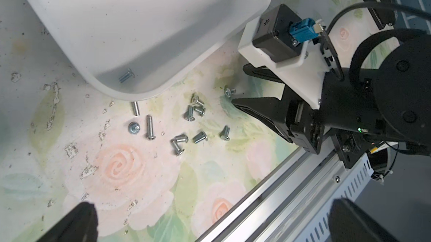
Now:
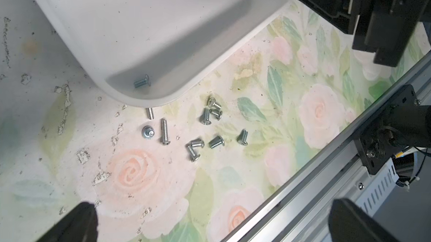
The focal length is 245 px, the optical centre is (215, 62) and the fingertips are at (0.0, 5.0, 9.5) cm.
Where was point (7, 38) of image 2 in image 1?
out of view
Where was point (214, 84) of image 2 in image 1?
[197, 83]
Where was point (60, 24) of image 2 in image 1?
[51, 24]
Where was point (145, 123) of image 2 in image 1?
[131, 120]
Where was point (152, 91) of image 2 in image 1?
[138, 88]
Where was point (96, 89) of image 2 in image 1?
[84, 86]
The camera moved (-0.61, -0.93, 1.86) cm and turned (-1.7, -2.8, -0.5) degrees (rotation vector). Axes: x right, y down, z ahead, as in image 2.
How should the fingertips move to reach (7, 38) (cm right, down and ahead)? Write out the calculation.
In image 1: out of view, so can't triangulate
Estimated depth ≈ 20.4 cm
Right of the camera = (x - centre x) × depth / focal length = (7 - 215) × 20.4 / 245 = -17.3 cm
Down from the camera = (y - centre y) × depth / focal length = (38 - 62) × 20.4 / 245 = -2.0 cm
From the fingertips = (right, down, depth) - fingertips = (-17.3, -2.0, 20.4) - (0.0, 5.0, 9.5) = (-17.3, -7.0, 10.9) cm
If I closed now, would that point be between the fingertips? no
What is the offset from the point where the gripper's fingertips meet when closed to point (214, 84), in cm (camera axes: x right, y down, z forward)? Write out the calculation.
In image 1: (197, 83)
Lens distortion: small
Corrected for the turn = (197, 83) rotated by (1.7, 2.8, 0.5) degrees = (209, 76)
Disparity in y = 76 - 84 = -8 px, too small to triangulate
Estimated depth ≈ 28.8 cm
Right of the camera = (x - centre x) × depth / focal length = (214 - 215) × 28.8 / 245 = -0.1 cm
Down from the camera = (y - centre y) × depth / focal length = (84 - 62) × 28.8 / 245 = 2.6 cm
From the fingertips = (right, down, depth) - fingertips = (-0.1, 2.6, 28.8) - (0.0, 5.0, 9.5) = (-0.1, -2.4, 19.3) cm
If I closed now, would that point be between the fingertips? no
